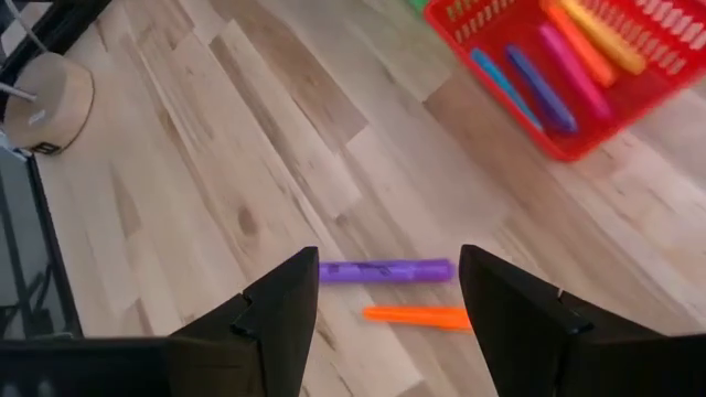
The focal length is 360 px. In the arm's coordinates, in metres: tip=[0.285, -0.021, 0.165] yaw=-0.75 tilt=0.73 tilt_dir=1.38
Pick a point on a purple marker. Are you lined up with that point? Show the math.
Purple marker: pixel (387, 270)
Spot straight below the gripper: (476, 276)
Gap right in the picture ≈ -0.063 m
Gap up in the picture ≈ 0.005 m
Picture right, in the arm's axes = (cos(yaw), sin(yaw)) = (cos(-0.75), sin(-0.75)) = (0.732, -0.682)
Picture up, in the arm's axes = (-sin(yaw), cos(yaw)) = (0.682, 0.732)
Move = gap right × picture right + gap up × picture up = -0.063 × (0.732, -0.682) + 0.005 × (0.682, 0.732) = (-0.043, 0.047) m
Target = tip + move = (0.285, -0.021) + (-0.043, 0.047) = (0.242, 0.026) m
Distance to move = √((-0.043)² + 0.047²) = 0.064 m
Lined up (within 0.02 m)? 0.064 ≥ 0.02, so no
